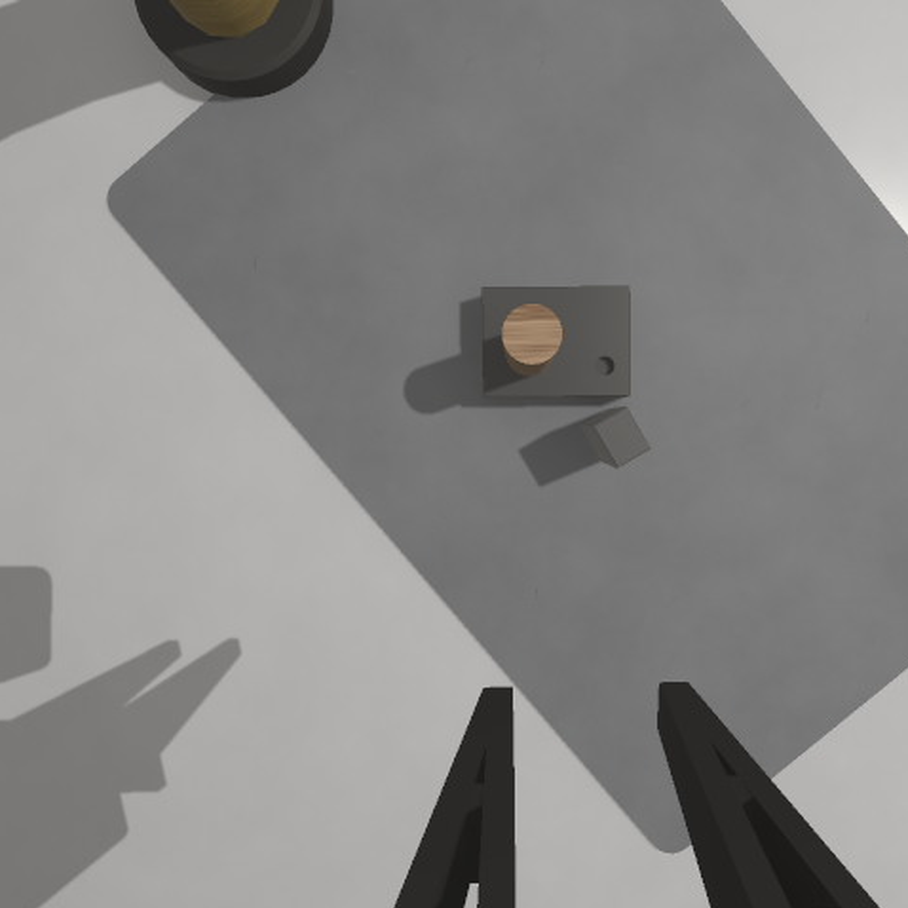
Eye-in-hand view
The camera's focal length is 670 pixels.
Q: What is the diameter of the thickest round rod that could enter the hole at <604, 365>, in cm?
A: roughly 0.9 centimetres
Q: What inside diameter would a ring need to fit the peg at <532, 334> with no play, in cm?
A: roughly 2.3 centimetres
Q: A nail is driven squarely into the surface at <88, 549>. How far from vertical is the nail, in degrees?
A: roughly 0°
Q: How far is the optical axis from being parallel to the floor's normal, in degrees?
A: roughly 6°
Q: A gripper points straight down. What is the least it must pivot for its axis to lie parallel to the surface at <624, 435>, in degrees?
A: roughly 90°
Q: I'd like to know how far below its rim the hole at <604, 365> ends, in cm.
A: roughly 0.5 centimetres
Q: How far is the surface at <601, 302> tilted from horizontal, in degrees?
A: roughly 0°
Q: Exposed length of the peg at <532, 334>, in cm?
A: roughly 6.3 centimetres
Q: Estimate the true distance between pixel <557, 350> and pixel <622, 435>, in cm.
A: roughly 5.1 centimetres
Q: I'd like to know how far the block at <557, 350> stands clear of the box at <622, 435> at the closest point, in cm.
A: roughly 0.6 centimetres
